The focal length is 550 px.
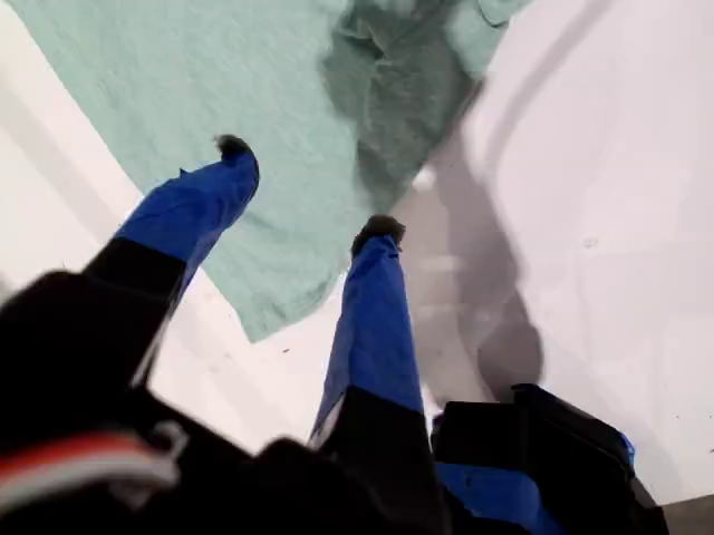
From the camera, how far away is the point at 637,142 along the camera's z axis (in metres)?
0.217

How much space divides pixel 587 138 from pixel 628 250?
0.053m

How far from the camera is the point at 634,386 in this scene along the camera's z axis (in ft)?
0.870

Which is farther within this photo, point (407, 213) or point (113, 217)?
point (113, 217)

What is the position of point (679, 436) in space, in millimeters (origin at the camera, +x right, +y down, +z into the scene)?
(159, 82, 269)

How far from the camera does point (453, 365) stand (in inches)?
11.65

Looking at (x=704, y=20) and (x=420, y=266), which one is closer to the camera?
(x=704, y=20)

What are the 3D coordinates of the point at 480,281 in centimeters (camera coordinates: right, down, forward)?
(6.2, 0.7, 26.8)

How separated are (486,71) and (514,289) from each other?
10.1cm

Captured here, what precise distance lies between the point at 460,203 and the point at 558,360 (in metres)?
0.094

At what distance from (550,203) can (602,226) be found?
0.024 m

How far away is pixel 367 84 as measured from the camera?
24.0 centimetres

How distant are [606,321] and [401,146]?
125 mm

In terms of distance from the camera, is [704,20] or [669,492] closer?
[704,20]

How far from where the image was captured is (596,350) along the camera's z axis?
26.3 cm

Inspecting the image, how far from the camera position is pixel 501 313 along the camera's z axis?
10.71 inches

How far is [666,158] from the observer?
0.709 feet

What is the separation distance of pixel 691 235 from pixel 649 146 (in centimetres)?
4.2

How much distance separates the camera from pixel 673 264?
0.765 ft

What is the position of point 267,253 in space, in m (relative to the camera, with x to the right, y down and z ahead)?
(-0.047, -0.008, 0.297)

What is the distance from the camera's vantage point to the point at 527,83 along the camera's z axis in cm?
22.0
